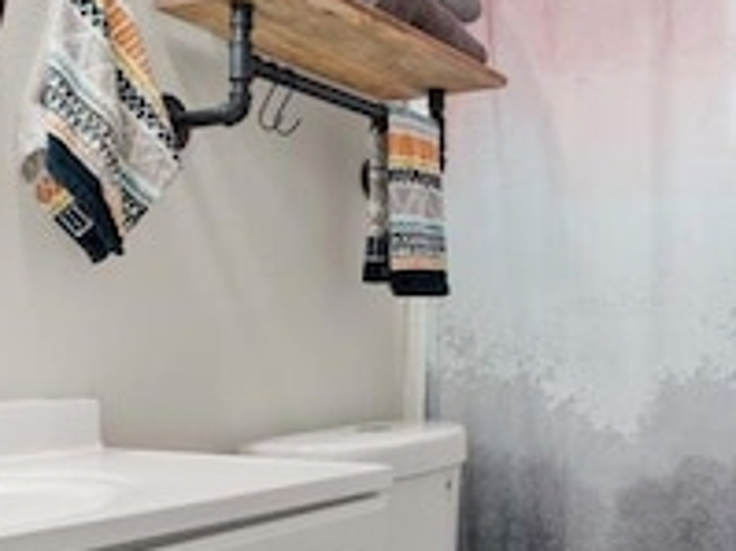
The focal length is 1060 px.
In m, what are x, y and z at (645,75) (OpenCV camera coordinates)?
(0.50, -0.35, 1.87)

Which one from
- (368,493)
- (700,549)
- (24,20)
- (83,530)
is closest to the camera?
(83,530)

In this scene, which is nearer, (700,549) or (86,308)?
(86,308)

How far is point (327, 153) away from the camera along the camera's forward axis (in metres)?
1.95

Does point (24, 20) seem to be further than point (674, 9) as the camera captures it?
No

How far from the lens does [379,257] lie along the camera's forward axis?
1822 millimetres

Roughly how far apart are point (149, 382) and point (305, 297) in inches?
15.6

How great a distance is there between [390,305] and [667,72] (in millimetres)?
683

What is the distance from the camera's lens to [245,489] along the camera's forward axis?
978mm

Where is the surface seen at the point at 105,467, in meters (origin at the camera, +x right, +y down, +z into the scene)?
(-0.30, 0.22, 1.25)

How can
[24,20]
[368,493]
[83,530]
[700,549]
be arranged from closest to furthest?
[83,530], [368,493], [24,20], [700,549]

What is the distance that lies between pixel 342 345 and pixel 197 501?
3.46 feet

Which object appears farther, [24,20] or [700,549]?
[700,549]

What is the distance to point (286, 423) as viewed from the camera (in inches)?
71.4

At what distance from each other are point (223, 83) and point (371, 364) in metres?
0.61

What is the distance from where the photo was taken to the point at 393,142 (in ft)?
5.96

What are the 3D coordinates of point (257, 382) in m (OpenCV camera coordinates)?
(-0.17, 0.18, 1.76)

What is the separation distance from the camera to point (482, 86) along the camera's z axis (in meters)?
1.89

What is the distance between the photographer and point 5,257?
4.48ft

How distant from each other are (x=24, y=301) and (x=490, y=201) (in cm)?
93

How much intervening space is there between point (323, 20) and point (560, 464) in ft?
2.90

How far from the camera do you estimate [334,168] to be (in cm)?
197

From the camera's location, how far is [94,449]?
1.40 meters
